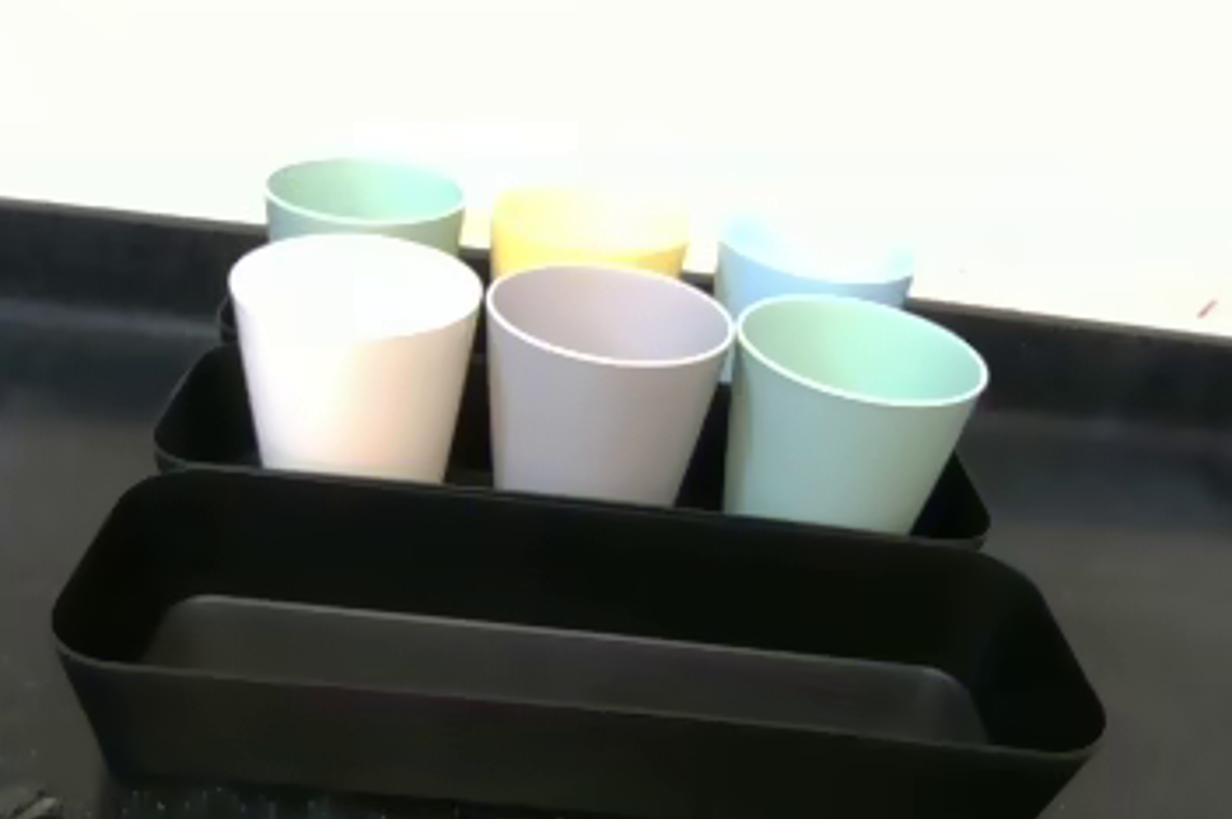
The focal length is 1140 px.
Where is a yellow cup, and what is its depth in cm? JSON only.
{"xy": [603, 218], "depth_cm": 43.2}
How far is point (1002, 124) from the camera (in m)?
0.46
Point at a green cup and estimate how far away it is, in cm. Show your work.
Pixel: (852, 442)
Edge pixels: (733, 397), (959, 427)
Span in the image = √((959 - 733)² + (427 - 397)²) = 228 px
Real span ≈ 6.6 cm
Distance = focal length × real span / span in the image = 1140 × 6.6 / 228 = 33.0 cm
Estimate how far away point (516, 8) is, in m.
0.44
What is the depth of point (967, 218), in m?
0.48
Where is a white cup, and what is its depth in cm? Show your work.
Pixel: (355, 302)
Edge pixels: (238, 345), (464, 364)
Span in the image = √((464 - 238)² + (364 - 345)²) = 227 px
Real span ≈ 6.7 cm
Distance = focal length × real span / span in the image = 1140 × 6.7 / 227 = 33.6 cm
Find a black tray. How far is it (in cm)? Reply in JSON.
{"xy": [341, 635], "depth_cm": 33.7}
